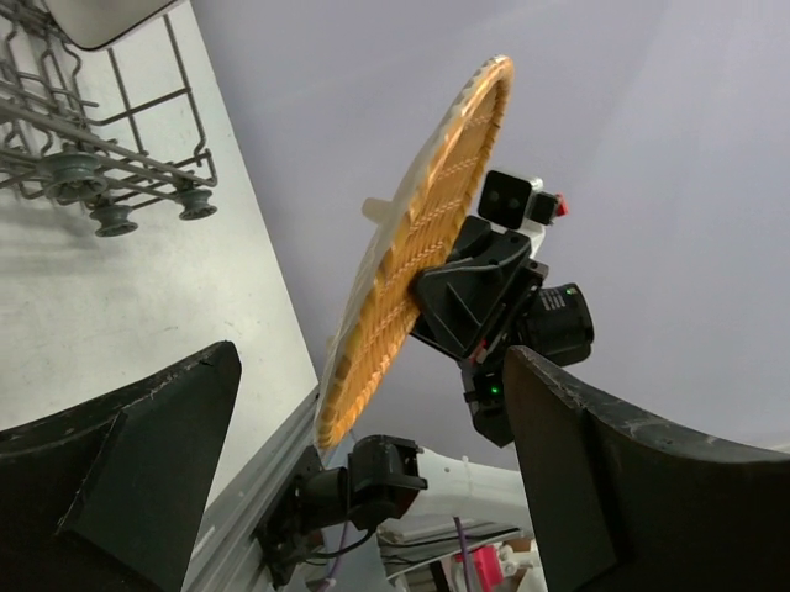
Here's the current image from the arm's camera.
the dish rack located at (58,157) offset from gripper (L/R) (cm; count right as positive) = -16.4
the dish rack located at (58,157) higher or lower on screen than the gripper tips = higher
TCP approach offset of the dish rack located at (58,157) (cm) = 13.1
